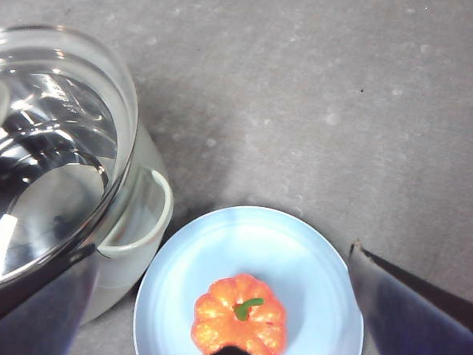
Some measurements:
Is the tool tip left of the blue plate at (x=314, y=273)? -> yes
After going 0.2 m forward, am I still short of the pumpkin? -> no
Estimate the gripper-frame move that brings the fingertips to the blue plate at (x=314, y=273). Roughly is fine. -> right 0.09 m, down 0.13 m and forward 0.17 m
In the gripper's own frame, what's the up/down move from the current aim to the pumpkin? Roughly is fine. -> down 0.13 m
